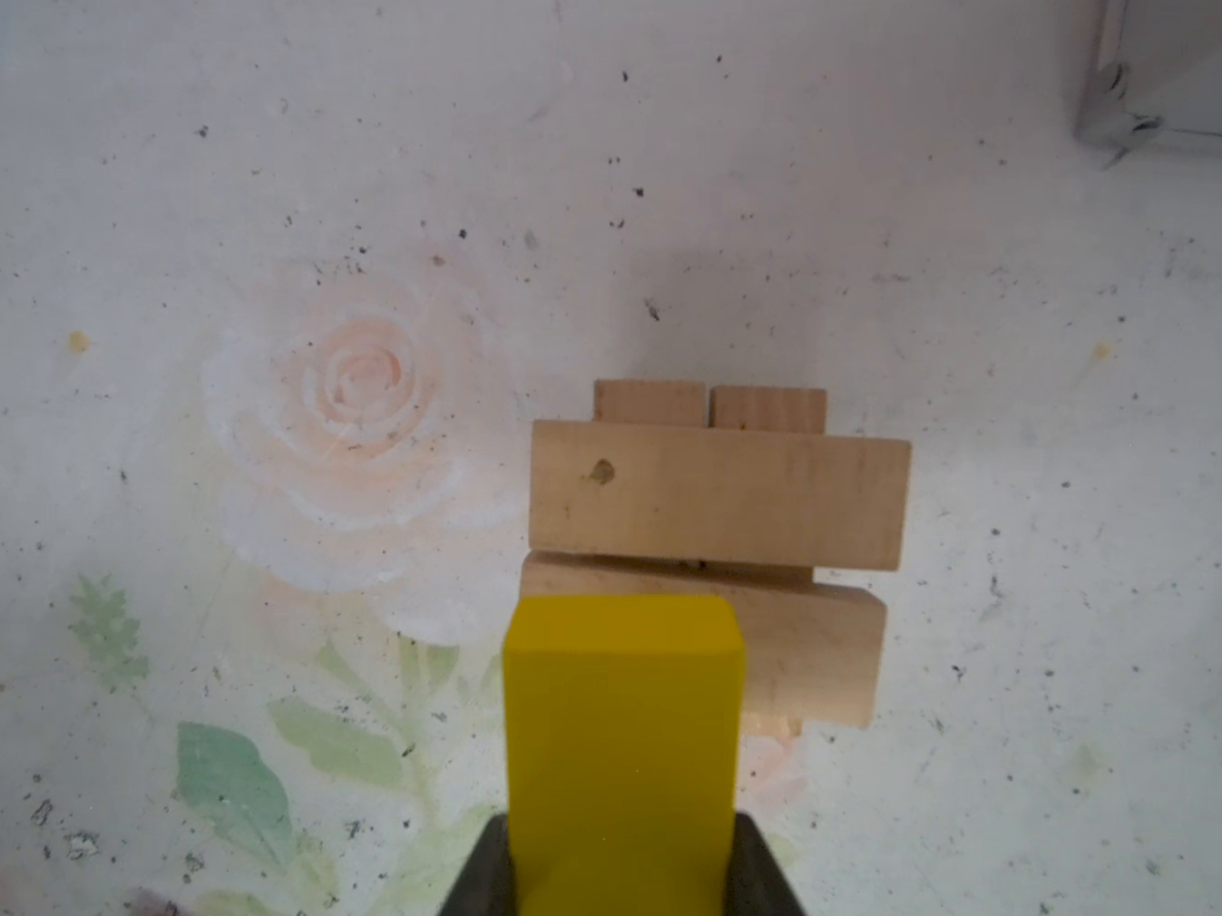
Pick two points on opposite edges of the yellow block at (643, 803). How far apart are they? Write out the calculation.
True span ≈ 2.9 cm
Opposite edges: (510, 803), (732, 803)
Apparent span = 732 - 510 = 222 px
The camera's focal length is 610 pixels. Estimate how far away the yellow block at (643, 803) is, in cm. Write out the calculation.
Distance from the camera = focal length × true span / apparent span = 610 × 2.9 / 222 = 8.0 cm
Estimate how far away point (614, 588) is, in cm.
12.1
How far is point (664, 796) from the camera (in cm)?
7.8
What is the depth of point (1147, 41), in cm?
14.7
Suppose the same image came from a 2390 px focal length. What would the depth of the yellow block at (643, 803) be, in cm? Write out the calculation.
Distance from the camera = focal length × true span / apparent span = 2390 × 2.9 / 222 = 31.2 cm
